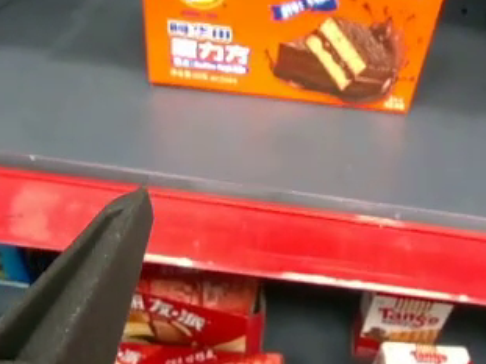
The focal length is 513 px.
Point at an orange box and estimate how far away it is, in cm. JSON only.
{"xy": [294, 22], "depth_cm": 30.8}
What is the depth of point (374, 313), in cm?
63.0
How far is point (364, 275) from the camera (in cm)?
28.4
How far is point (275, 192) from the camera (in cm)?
27.1
